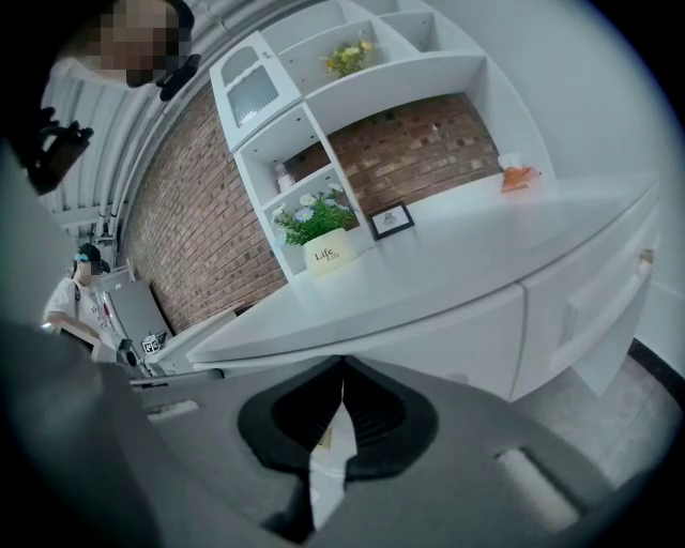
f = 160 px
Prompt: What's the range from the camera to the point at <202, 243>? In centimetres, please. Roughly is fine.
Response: 91

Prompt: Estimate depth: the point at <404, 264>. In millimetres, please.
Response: 166

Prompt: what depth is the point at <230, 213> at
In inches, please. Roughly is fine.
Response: 32

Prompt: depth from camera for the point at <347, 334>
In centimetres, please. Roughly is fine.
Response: 12

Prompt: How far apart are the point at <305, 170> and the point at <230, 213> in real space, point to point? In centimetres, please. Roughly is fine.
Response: 53

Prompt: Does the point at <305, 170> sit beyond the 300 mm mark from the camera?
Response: Yep

